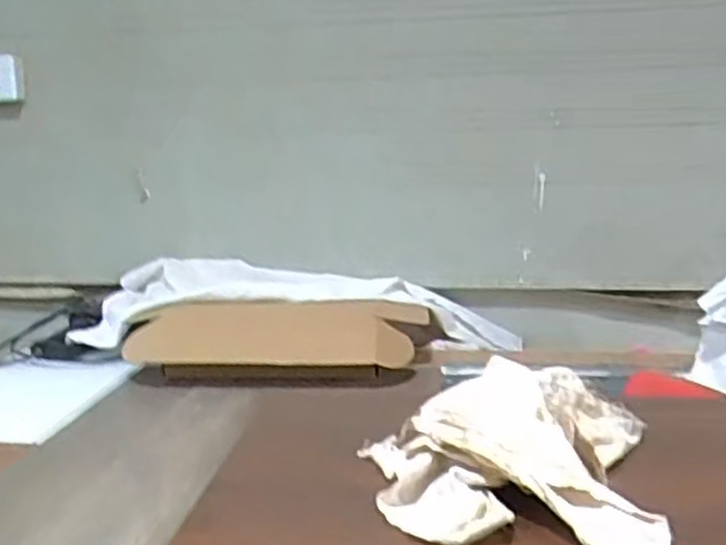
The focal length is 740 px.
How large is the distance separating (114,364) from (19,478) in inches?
19.58

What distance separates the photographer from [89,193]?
174.9 cm

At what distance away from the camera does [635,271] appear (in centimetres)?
139.0

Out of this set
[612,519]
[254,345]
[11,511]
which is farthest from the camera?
[254,345]

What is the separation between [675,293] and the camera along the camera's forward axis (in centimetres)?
139.5

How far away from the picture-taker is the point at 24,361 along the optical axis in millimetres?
1350

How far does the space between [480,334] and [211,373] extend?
0.517 meters

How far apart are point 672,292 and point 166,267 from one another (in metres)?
0.959

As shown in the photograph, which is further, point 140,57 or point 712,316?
point 140,57

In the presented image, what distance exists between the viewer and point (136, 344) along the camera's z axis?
1.184 metres

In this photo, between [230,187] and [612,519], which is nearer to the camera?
[612,519]

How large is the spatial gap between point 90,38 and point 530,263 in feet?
3.467

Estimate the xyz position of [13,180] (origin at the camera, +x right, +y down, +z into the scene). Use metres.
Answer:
(-0.810, -0.212, 1.697)

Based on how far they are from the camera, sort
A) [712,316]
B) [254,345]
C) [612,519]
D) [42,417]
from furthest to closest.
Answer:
1. [42,417]
2. [254,345]
3. [712,316]
4. [612,519]

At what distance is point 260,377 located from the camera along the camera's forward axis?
1217 mm

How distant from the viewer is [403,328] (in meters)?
1.229

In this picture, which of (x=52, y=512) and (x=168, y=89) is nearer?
(x=52, y=512)

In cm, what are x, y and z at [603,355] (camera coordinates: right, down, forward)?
(45.4, 15.7, 141.8)

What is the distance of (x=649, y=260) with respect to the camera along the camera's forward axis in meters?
1.378

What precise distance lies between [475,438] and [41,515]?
54.9 centimetres

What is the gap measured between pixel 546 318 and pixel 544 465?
0.961 metres

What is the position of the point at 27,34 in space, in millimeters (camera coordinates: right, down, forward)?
(-715, -507, 1573)

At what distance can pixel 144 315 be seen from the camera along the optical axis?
1.295 m
